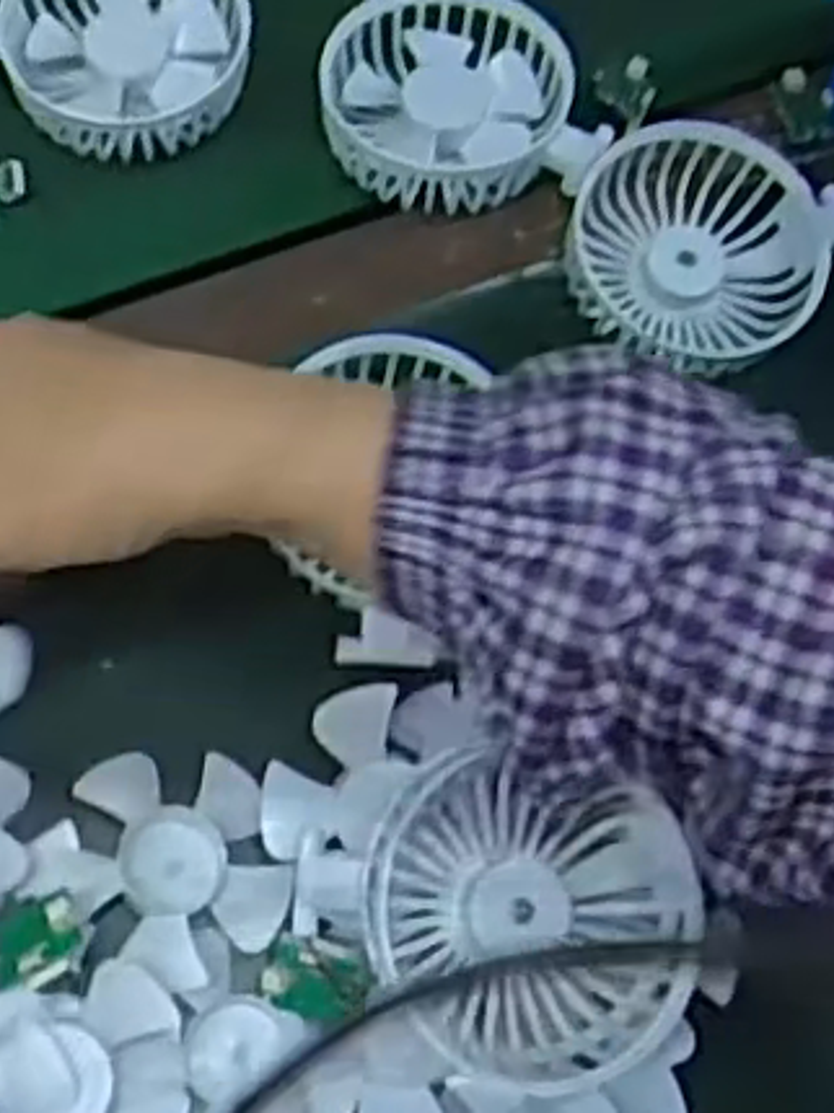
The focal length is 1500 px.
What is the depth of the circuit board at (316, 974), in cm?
41.9
